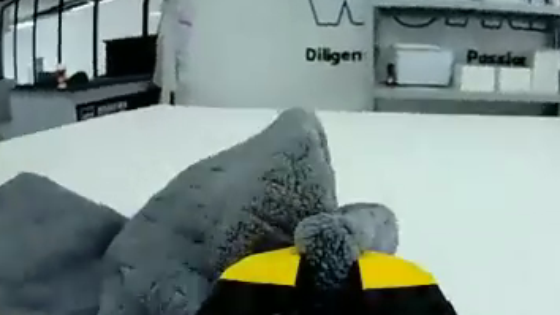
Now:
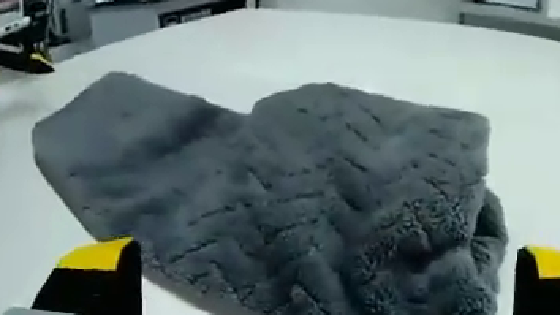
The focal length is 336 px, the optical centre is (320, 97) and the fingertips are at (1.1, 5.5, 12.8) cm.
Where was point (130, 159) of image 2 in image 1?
[43, 269]
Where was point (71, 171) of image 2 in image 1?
out of view
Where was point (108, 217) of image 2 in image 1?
out of view
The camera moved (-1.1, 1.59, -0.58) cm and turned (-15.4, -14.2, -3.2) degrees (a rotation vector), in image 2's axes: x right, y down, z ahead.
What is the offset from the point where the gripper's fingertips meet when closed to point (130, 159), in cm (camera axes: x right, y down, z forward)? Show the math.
In image 1: (43, 269)
Lens distortion: too large to triangulate
Depth ≈ 22.5 cm
Right of the camera ≈ -14.6 cm
Down from the camera ≈ 4.8 cm
From the fingertips = (right, down, depth) - fingertips = (-14.6, 4.8, 22.5) - (1.1, 5.5, 12.8) = (-15.7, -0.7, 9.7) cm
Would closing now pinch that exact spot? no
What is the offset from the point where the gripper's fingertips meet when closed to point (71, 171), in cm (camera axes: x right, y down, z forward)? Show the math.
In image 1: out of view, so can't triangulate
Depth ≈ 21.0 cm
Right of the camera ≈ -19.9 cm
Down from the camera ≈ 6.0 cm
From the fingertips = (right, down, depth) - fingertips = (-19.9, 6.0, 21.0) - (1.1, 5.5, 12.8) = (-21.0, 0.5, 8.2) cm
Would closing now pinch that exact spot? no
